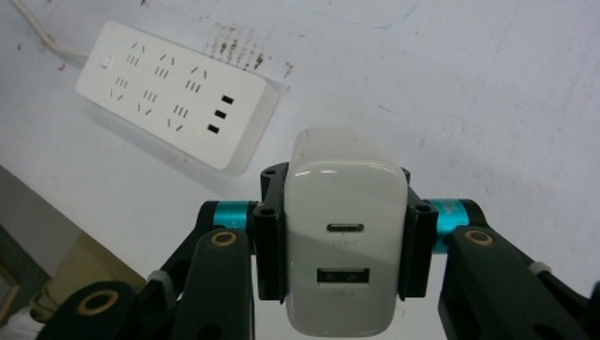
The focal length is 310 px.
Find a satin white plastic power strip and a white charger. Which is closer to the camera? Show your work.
Satin white plastic power strip: pixel (201, 102), depth ≈ 27.3 cm
White charger: pixel (347, 186), depth ≈ 7.6 cm
Compare the depths: 7.6 < 27.3
Closer to the camera: white charger
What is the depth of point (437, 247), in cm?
8.3
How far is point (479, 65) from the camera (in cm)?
23.4
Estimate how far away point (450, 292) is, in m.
0.071
